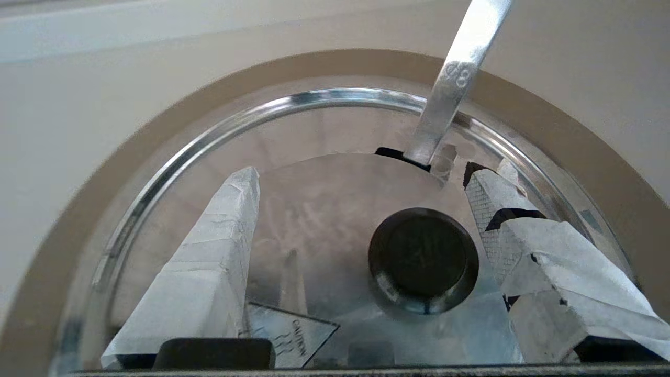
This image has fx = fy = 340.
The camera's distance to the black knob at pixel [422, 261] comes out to 148 millimetres.
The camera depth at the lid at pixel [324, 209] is 178 millimetres.
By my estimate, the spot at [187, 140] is 194 millimetres from the camera.
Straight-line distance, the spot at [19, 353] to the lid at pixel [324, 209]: 150 millimetres.
